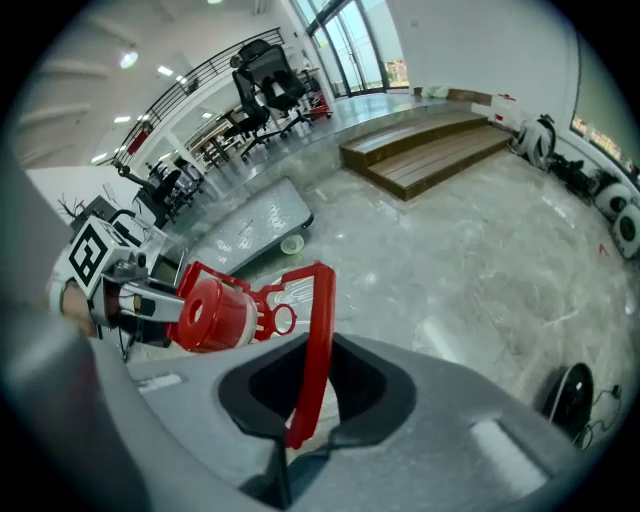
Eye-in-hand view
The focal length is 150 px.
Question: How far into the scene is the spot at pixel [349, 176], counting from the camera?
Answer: 105.6 centimetres

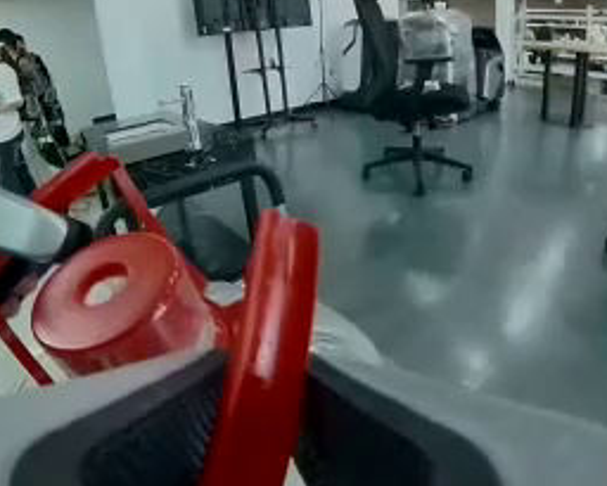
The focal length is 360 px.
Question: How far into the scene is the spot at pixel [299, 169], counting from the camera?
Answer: 242.7 centimetres

